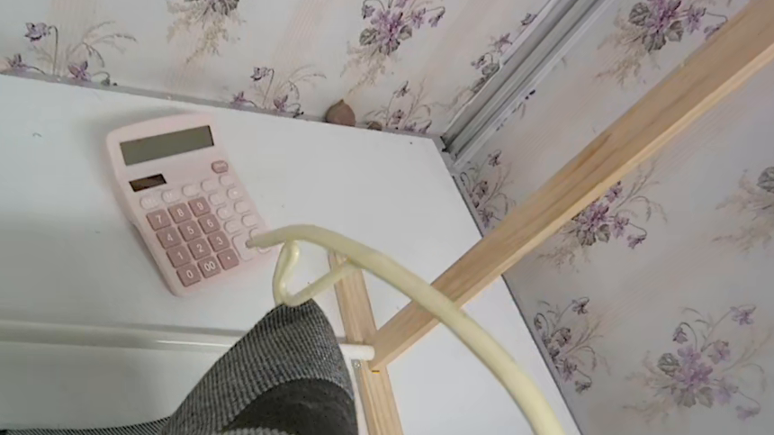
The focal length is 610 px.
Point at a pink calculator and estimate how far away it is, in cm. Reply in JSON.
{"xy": [184, 194], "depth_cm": 53.8}
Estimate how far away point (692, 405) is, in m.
0.690
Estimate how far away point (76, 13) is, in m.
0.553
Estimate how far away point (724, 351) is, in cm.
66.3
